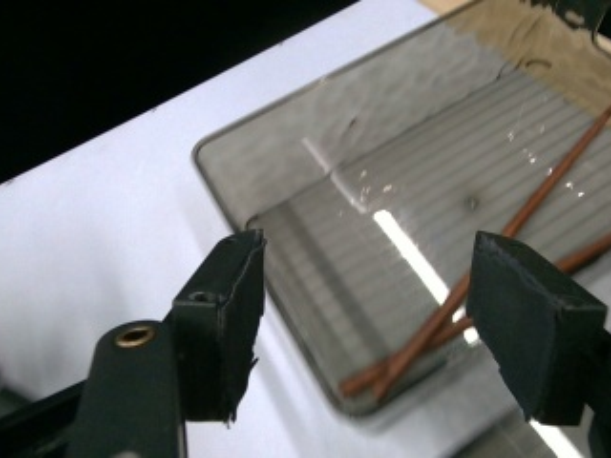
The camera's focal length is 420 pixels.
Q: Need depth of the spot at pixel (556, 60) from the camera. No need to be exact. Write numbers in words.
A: twenty-nine centimetres
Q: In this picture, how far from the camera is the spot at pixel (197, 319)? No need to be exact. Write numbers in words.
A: seven centimetres
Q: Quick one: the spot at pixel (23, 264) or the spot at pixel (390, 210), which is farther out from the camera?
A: the spot at pixel (23, 264)
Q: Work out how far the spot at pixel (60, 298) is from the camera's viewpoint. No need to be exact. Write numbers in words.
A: twenty-eight centimetres
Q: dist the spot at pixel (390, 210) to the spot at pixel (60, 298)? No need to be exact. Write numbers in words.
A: twenty-two centimetres
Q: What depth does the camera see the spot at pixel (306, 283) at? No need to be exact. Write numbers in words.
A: twenty-five centimetres
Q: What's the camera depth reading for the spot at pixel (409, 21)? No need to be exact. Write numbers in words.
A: thirty-five centimetres
